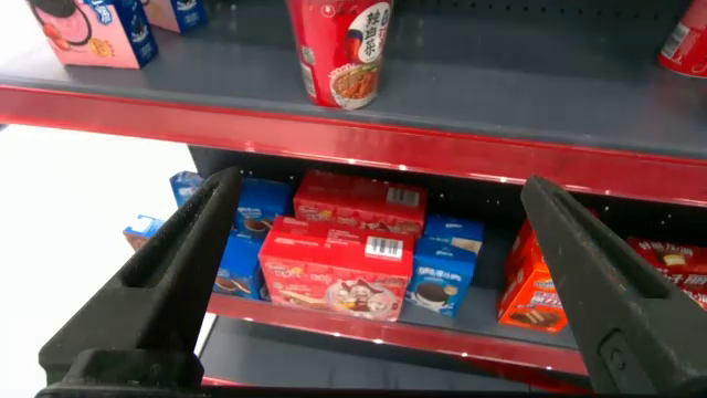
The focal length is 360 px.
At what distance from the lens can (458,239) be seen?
601 mm

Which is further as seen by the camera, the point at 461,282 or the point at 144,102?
the point at 461,282

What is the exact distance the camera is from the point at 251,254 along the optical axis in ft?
2.15

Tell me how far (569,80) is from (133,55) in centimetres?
49.0

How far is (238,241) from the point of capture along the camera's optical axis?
2.224ft

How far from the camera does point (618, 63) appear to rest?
438mm

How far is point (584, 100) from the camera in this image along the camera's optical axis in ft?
1.24

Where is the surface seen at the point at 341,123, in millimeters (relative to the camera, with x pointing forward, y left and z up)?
(341, 14, 75)

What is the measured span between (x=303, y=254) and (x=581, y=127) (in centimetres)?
40.5

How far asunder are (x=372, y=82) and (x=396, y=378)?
876 millimetres

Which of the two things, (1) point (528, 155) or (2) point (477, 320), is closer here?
(1) point (528, 155)

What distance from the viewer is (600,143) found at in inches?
12.84

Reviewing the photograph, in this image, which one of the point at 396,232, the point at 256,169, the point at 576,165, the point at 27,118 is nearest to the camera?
the point at 576,165

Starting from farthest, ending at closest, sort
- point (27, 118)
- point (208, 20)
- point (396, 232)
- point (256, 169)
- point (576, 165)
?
1. point (256, 169)
2. point (396, 232)
3. point (208, 20)
4. point (27, 118)
5. point (576, 165)

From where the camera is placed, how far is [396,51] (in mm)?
449

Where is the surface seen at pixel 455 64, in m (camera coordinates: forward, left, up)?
(0.426, -0.116, 0.163)

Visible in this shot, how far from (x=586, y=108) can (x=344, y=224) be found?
1.245 feet

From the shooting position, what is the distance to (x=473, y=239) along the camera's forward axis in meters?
0.60

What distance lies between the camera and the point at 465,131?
1.099 feet

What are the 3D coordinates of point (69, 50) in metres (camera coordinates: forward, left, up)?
(0.405, 0.328, 0.174)

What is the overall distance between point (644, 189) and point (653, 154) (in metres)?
0.03

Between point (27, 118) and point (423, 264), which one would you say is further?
point (423, 264)

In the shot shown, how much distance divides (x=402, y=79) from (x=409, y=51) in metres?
0.08
